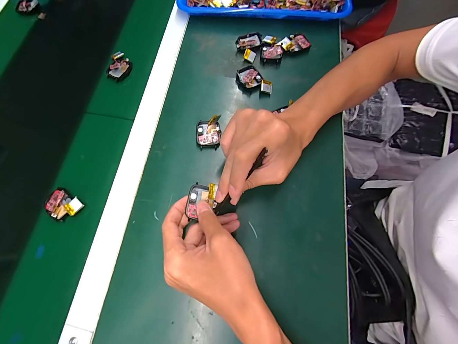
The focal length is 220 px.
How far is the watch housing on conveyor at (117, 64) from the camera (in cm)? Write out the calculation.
Edge pixels: (123, 52), (112, 79)
Physical size ≈ 5.5 cm
Apparent size = sqrt((123 - 112)^2 + (79 - 52)^2) = 29 px
Depth = focal length * physical size / apparent size = 220 * 5.5 / 29 = 41.7 cm
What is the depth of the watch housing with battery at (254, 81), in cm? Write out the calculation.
Edge pixels: (236, 74), (272, 84)
Physical size ≈ 6.6 cm
Apparent size = sqrt((272 - 236)^2 + (84 - 74)^2) = 37 px
Depth = focal length * physical size / apparent size = 220 * 6.6 / 37 = 39.2 cm
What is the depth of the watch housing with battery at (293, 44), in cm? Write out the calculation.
Edge pixels: (277, 44), (305, 36)
Physical size ≈ 5.4 cm
Apparent size = sqrt((305 - 277)^2 + (44 - 36)^2) = 29 px
Depth = focal length * physical size / apparent size = 220 * 5.4 / 29 = 41.0 cm
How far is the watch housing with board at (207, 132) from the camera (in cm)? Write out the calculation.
Edge pixels: (215, 114), (215, 149)
Physical size ≈ 5.6 cm
Apparent size = 149 - 114 = 35 px
Depth = focal length * physical size / apparent size = 220 * 5.6 / 35 = 35.2 cm
